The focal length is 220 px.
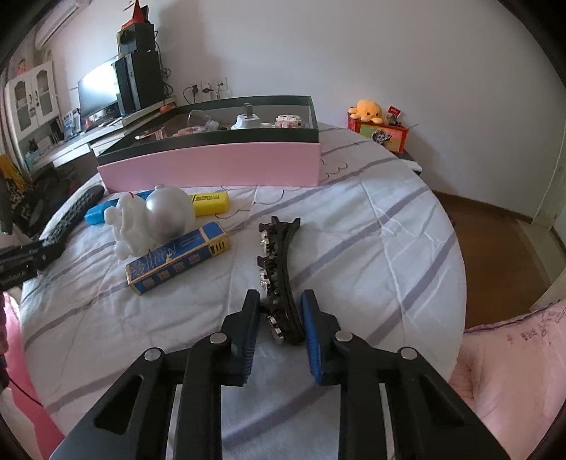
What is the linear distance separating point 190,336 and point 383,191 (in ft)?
0.671

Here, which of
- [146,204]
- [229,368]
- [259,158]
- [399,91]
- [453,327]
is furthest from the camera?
[399,91]

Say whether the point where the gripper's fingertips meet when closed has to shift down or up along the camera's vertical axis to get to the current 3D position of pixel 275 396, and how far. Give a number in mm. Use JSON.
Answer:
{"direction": "down", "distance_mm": 34}

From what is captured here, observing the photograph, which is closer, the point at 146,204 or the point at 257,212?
the point at 146,204

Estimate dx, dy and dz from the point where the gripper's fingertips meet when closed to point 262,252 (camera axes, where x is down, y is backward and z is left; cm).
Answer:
(-3.0, -1.7, 1.2)

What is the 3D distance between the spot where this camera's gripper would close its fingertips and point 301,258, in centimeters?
3.2

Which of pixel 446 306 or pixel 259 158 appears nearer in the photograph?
pixel 446 306

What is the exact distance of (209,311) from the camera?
4.59 inches

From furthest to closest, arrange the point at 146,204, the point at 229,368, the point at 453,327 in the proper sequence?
the point at 146,204 > the point at 453,327 > the point at 229,368

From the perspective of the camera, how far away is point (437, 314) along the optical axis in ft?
0.341

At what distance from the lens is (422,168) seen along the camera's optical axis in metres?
1.247

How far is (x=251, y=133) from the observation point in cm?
17.4

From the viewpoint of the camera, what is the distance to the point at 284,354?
97mm

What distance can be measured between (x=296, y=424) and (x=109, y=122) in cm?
136.5

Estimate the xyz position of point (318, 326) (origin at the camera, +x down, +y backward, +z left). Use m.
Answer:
(0.034, -0.084, -0.017)

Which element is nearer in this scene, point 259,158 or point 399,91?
point 259,158

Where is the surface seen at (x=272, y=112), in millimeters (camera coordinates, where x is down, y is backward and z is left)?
(-238, -349, 11)

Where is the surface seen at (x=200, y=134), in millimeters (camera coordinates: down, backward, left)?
(-101, -177, 72)

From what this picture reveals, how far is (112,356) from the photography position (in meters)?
0.089

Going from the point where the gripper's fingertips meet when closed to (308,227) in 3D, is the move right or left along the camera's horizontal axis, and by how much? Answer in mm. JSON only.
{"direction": "right", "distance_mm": 21}

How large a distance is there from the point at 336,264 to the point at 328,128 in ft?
0.979

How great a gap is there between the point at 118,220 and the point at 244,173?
0.124 m

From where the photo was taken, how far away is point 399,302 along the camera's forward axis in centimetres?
11.3

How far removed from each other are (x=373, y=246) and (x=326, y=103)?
1.250 metres

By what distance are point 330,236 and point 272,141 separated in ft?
0.322

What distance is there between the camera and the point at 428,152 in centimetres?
115.3

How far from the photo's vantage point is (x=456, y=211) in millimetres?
1298
